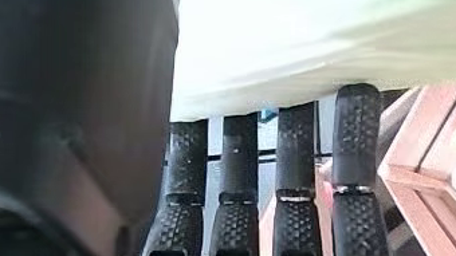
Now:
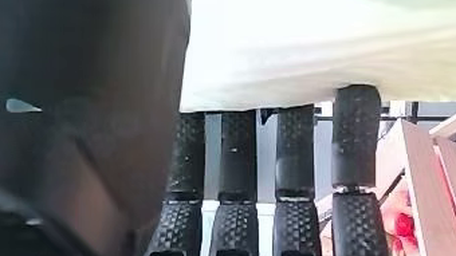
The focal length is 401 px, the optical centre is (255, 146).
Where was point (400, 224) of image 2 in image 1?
out of view
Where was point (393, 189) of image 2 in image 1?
hidden
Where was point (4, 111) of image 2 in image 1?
on the gripper
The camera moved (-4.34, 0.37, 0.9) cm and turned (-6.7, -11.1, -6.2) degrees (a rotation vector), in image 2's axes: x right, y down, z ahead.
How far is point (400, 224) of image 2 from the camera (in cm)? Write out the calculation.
Match in image 1: out of view, so can't triangulate
Estimated depth ≈ 71.5 cm
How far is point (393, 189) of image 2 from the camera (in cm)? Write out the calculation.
Match in image 1: hidden, so can't triangulate
Estimated depth ≈ 81.5 cm
